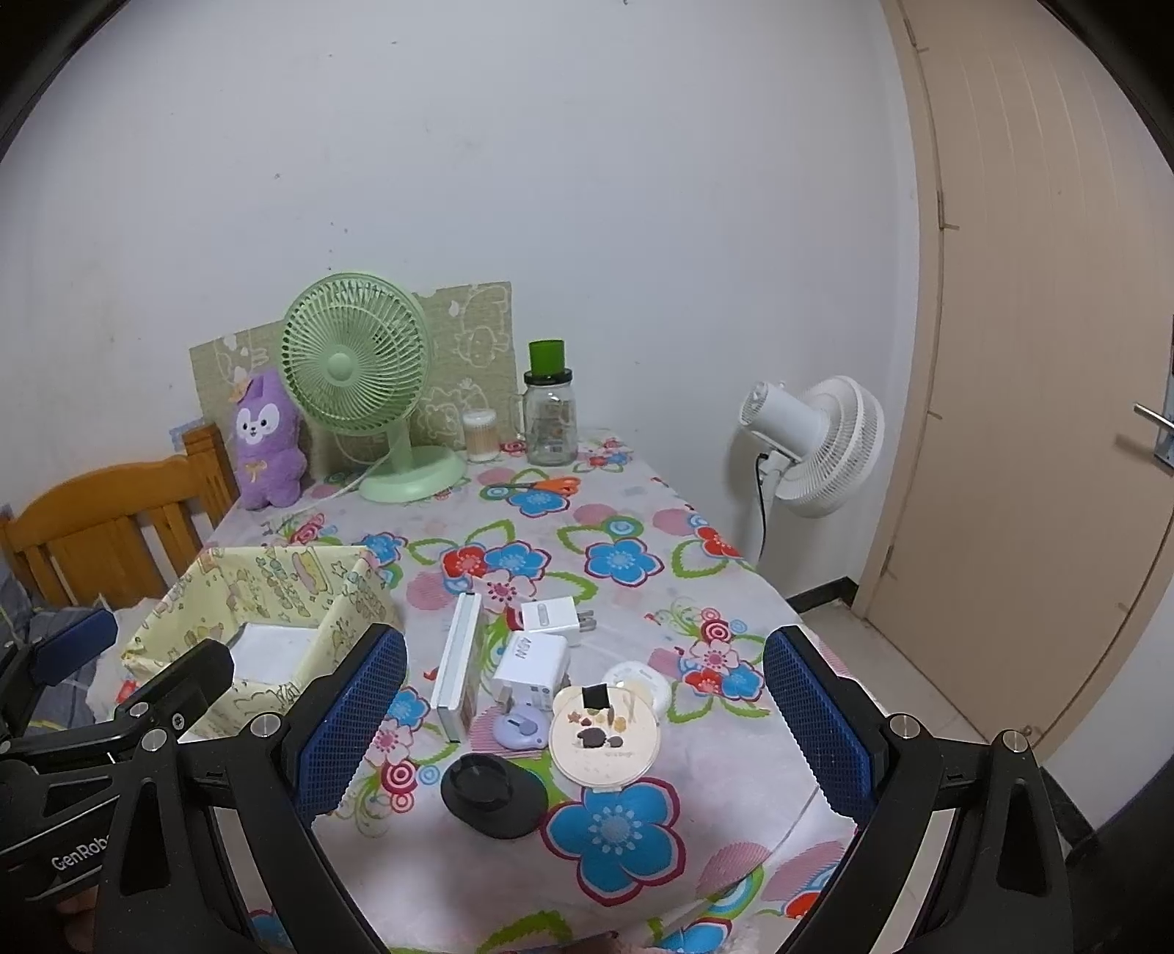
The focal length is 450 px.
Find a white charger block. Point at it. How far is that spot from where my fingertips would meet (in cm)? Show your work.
Where the fingertips would meet: pixel (587, 627), depth ≈ 12.9 cm
White charger block: pixel (532, 671), depth ≈ 30.7 cm
Forward = object depth - fingertip depth = 30.7 - 12.9 = 17.8 cm
Right of the fingertips ≈ -3.8 cm
Down from the fingertips ≈ 8.4 cm
Total distance = sqrt(forward^2 + right^2 + down^2) = sqrt(17.8^2 + (-3.8)^2 + 8.4^2) = 20.0 cm
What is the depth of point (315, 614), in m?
0.353
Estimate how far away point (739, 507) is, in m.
1.036
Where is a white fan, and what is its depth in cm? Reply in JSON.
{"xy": [825, 439], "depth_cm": 74.3}
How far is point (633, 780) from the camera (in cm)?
24.4
